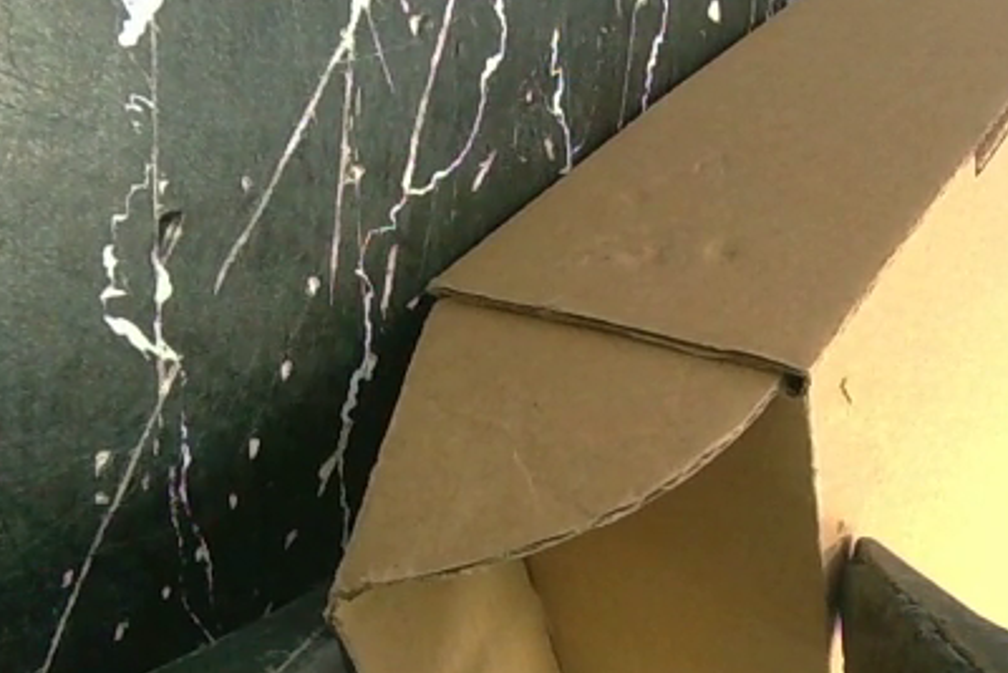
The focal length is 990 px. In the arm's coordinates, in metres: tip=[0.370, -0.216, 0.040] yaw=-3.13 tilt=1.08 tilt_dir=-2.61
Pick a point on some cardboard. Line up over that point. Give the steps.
Cardboard: pixel (782, 331)
Going straight down, the gripper lands at: (632, 557)
Error right in the image ≈ -0.004 m
Error up in the image ≈ 0.041 m
Image right, in the arm's axes = (cos(yaw), sin(yaw)) = (cos(-3.13), sin(-3.13)) = (-1.000, -0.012)
Image up, in the arm's axes = (-sin(yaw), cos(yaw)) = (0.012, -1.000)
Move = error right × image right + error up × image up = -0.004 × (-1.000, -0.012) + 0.041 × (0.012, -1.000) = (0.004, -0.041) m
New position = tip + move = (0.370, -0.216) + (0.004, -0.041) = (0.374, -0.257) m
Length of the move = √(0.004² + (-0.041)²) = 0.041 m
Lined up already (within 0.02 m)? 0.041 ≥ 0.02, so no
